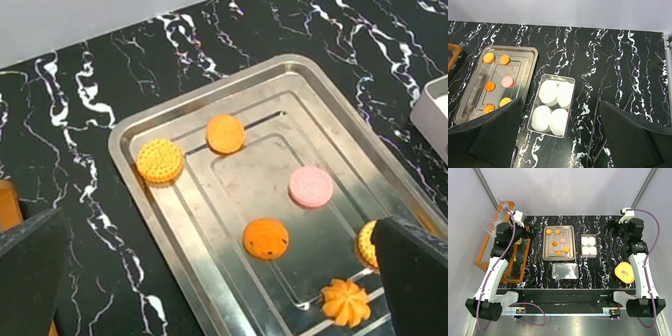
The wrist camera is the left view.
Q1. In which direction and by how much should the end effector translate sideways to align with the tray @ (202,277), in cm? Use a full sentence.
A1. Centering the tool tip on the tray @ (202,277) calls for a sideways translation of 2.5 cm to the left.

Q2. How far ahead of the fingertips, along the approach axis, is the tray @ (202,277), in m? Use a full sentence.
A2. Along where the gripper points, the separation between its tips and the tray @ (202,277) is 0.152 m.

